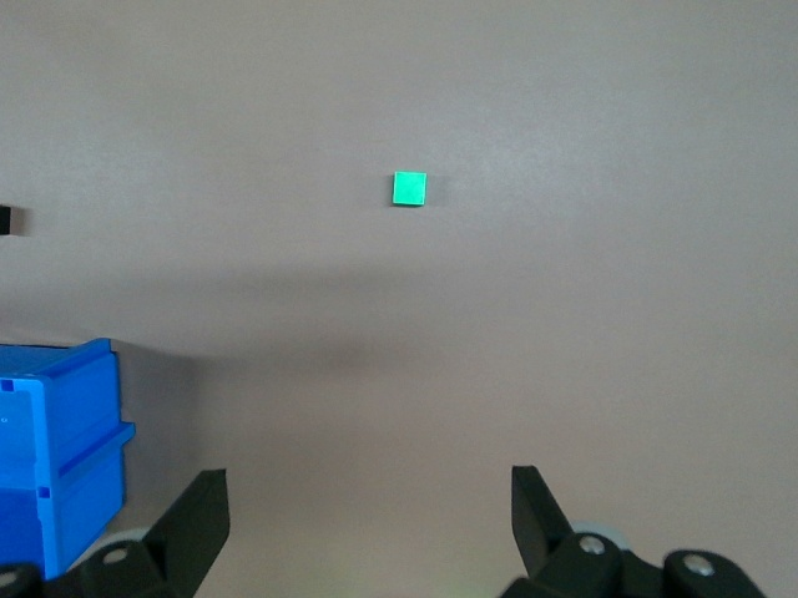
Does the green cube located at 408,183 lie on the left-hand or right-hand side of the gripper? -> right
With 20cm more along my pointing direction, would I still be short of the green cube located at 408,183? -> yes
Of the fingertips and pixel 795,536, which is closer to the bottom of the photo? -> pixel 795,536
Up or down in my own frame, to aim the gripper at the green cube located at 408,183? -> up
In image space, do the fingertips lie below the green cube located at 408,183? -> yes
